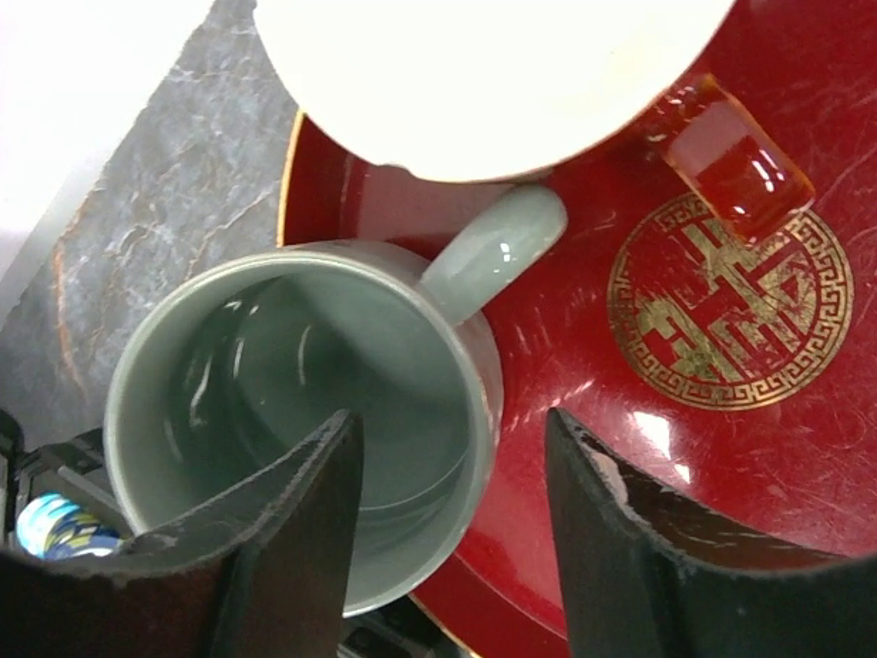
fingertip distance (the light blue cup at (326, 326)) = 6.5 cm
the red tray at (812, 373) side-to-side offset from the jaws = 10.8 cm to the right
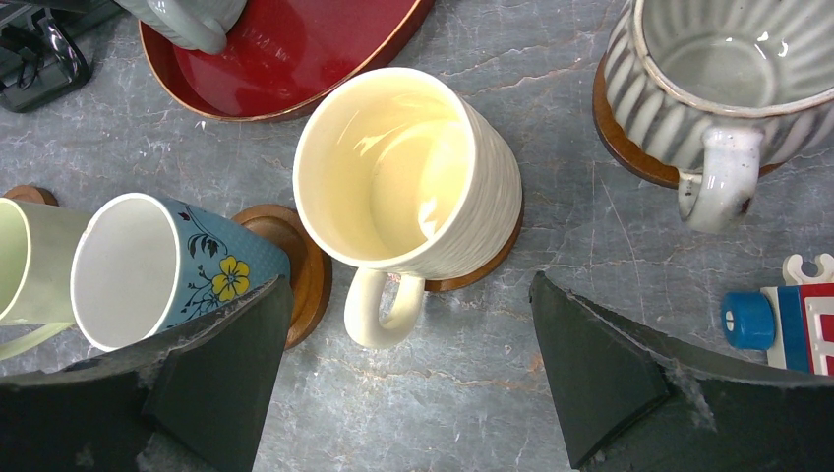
fingertip distance (the blue mug at (131, 284)) = 18.8 cm
the cream mug at (406, 177) side-to-side offset from the jaws = 0.4 cm to the left
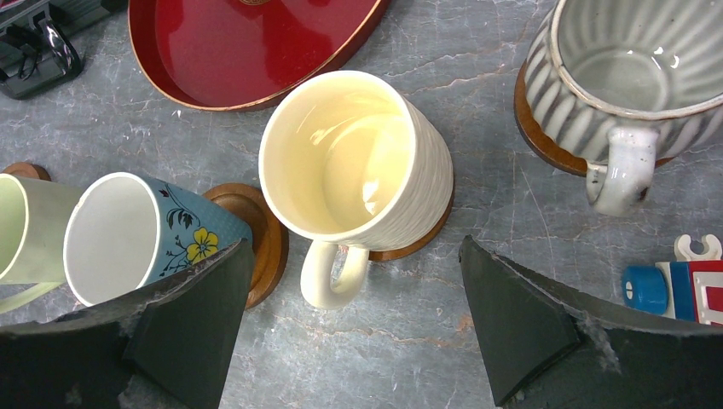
fingertip distance (the blue cup) = 18.8 cm
the coaster at (240, 198) side-to-side offset from the jaws = 10.0 cm to the left
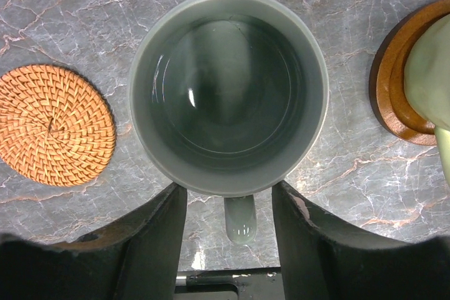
fingertip distance (the woven coaster at (51, 129)) = 15.6 cm
the cream mug at (449, 62) side-to-side offset from the jaws = 12.7 cm to the right
